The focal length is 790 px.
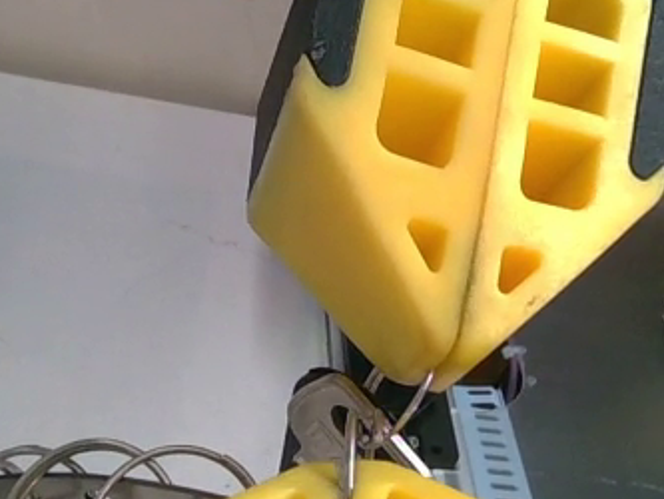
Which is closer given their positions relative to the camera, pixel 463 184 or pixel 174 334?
pixel 463 184

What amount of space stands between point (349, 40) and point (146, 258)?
517 mm

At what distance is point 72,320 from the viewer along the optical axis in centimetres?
53.2

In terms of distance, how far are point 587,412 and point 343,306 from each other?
0.532 meters

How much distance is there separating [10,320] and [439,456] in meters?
0.294

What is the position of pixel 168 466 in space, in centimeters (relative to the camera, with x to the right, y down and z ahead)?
(-9.6, 12.7, 46.7)

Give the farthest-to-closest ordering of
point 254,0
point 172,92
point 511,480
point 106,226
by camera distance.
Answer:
point 172,92, point 254,0, point 106,226, point 511,480

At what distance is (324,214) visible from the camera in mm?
98

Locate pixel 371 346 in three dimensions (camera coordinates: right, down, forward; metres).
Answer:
(0.005, 0.012, 0.102)

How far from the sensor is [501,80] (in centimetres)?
9.8

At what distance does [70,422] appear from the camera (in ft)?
1.554

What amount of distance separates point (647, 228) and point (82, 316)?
0.557m

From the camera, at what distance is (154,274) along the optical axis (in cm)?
58.2

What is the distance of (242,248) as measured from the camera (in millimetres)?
625

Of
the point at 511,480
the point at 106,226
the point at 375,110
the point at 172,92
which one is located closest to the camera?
the point at 375,110

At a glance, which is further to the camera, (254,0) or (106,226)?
(254,0)

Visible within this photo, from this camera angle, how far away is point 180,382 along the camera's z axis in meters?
0.516

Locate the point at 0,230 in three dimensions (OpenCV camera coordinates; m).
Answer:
(-0.244, -0.014, 0.576)

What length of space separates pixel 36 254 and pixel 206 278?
0.123 m

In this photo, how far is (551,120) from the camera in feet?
0.322

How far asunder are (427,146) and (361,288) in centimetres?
2.0

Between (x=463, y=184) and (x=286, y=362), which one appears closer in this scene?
(x=463, y=184)

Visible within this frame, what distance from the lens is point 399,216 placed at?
93 millimetres
